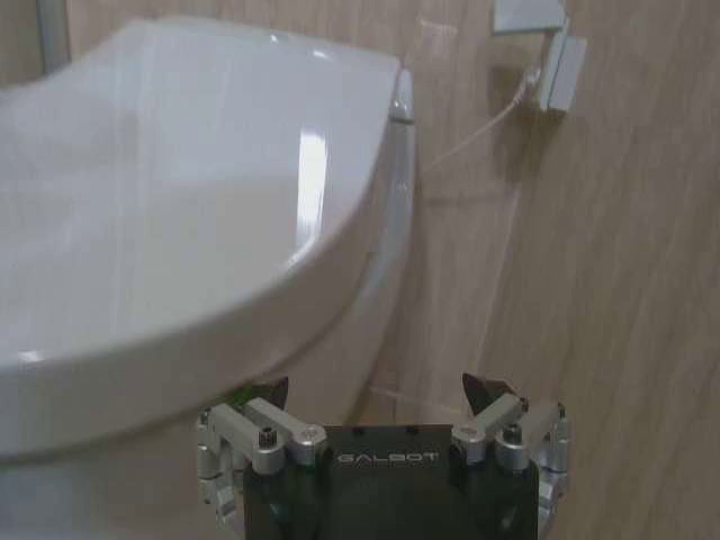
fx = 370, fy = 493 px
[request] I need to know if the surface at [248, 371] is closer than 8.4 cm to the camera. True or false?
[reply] false
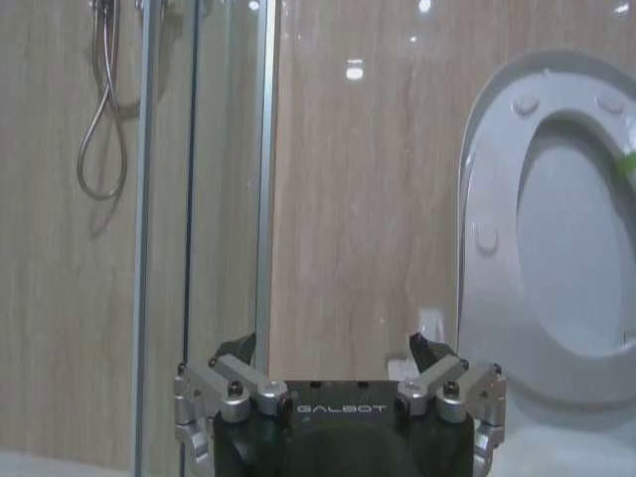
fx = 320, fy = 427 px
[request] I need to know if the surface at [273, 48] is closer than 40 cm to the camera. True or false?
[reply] false
